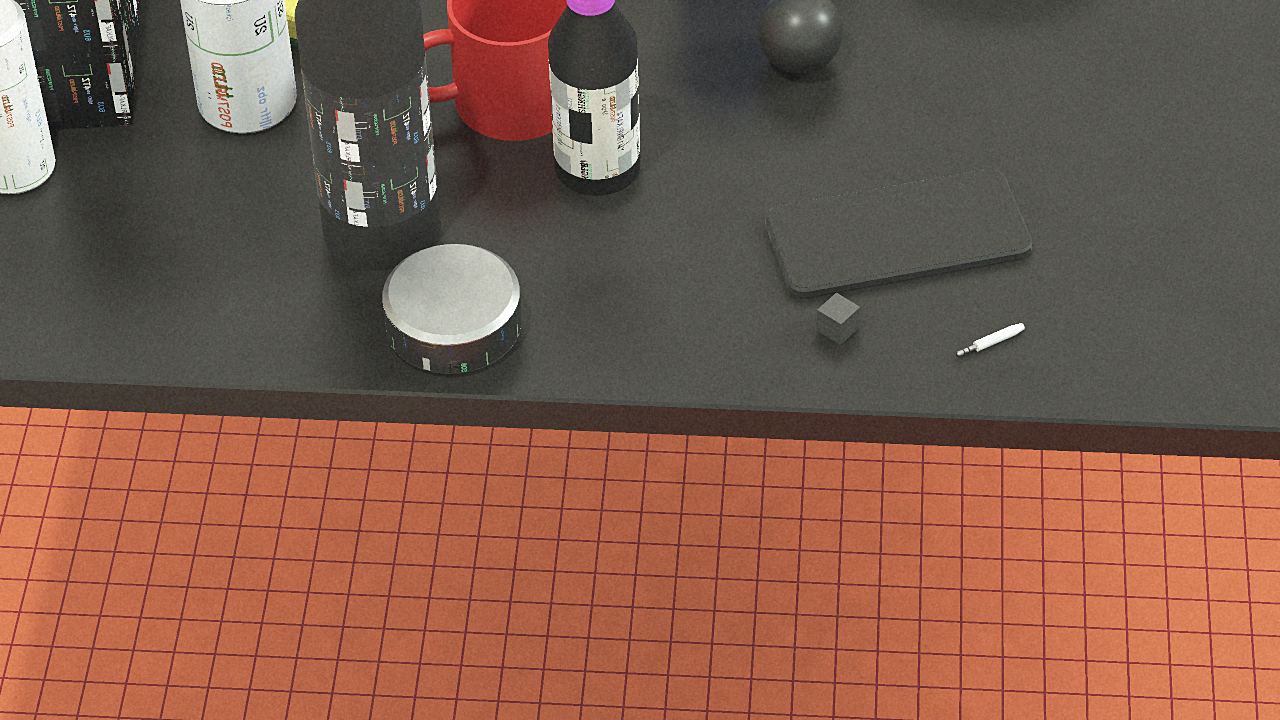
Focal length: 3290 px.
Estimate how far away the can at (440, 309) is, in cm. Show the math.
Physical size ~ 8.3 cm
Edge pixels: (384, 315), (520, 302)
Size in pixels = sqrt((520 - 384)**2 + (315 - 302)**2) = 137 px
Distance = focal length * physical size / size in pixels = 3290 * 8.3 / 137 = 199.3 cm
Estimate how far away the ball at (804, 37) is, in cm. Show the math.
Physical size ~ 5.5 cm
Edge pixels: (758, 37), (842, 37)
Size in pixels = 842 - 758 = 84 px
Distance = focal length * physical size / size in pixels = 3290 * 5.5 / 84 = 215.4 cm
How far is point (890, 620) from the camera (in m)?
2.721
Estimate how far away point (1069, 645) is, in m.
2.700
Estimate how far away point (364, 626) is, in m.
2.728
